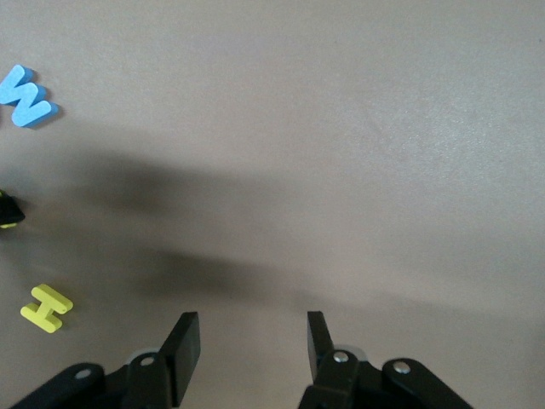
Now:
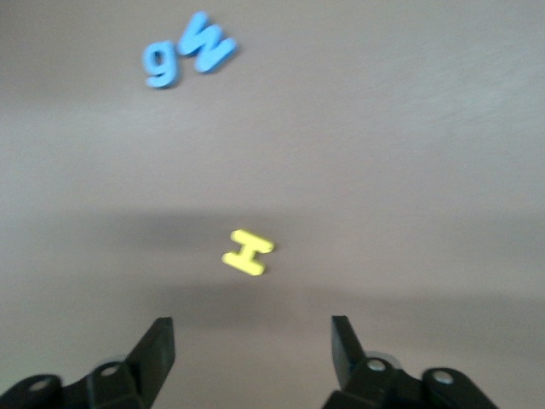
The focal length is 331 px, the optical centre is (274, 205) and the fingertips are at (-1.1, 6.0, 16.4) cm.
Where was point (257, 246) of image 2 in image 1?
[51, 306]
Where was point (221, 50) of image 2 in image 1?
[40, 110]
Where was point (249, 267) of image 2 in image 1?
[44, 324]
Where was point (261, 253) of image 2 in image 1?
[57, 313]
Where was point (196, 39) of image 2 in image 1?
[14, 91]
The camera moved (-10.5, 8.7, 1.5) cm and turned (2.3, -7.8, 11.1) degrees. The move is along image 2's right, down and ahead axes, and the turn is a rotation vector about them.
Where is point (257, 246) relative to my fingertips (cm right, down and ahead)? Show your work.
In image 1: (51, 306)
Lens distortion: small
With the camera's turn undone = (51, 306) rotated by (-2.3, 7.8, -11.1) degrees = (131, 347)
Disparity in x = 131 - 257 = -126 px
Pixels from centre = 131 - 274 = -143 px
Depth = (focal length · move right - pixels from centre · move ahead) / disparity = (331 · (-10.5) - (-143) · 1.5) / (-126) = (-3475.5 - (-214.5)) / (-126) = -3261 / (-126) = 25.9 cm
Right of the camera = (x - centre x) · depth / focal length = (257 - 274) · 25.9 / 331 = -1.3 cm
Down from the camera = (y - centre y) · depth / focal length = (246 - 205) · 25.9 / 331 = 3.2 cm
From the fingertips = (right, down, depth) - fingertips = (-1.3, 3.2, 25.9) - (-1.1, 6.0, 16.4) = (-0.2, -2.8, 9.5) cm
Between the fingers? no
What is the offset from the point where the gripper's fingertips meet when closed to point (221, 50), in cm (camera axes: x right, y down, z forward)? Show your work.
In image 1: (40, 110)
Lens distortion: small
With the camera's turn undone = (40, 110) rotated by (-2.3, 7.8, -11.1) degrees = (92, 170)
Disparity in x = 92 - 221 = -129 px
Pixels from centre = 92 - 274 = -182 px
Depth = (focal length · move right - pixels from centre · move ahead) / disparity = (331 · (-10.5) - (-182) · 1.5) / (-129) = (-3475.5 - (-273)) / (-129) = -3202.5 / (-129) = 24.8 cm
Right of the camera = (x - centre x) · depth / focal length = (221 - 274) · 24.8 / 331 = -4.0 cm
Down from the camera = (y - centre y) · depth / focal length = (50 - 205) · 24.8 / 331 = -11.6 cm
From the fingertips = (right, down, depth) - fingertips = (-4.0, -11.6, 24.8) - (-1.1, 6.0, 16.4) = (-2.9, -17.6, 8.4) cm
Between the fingers? no
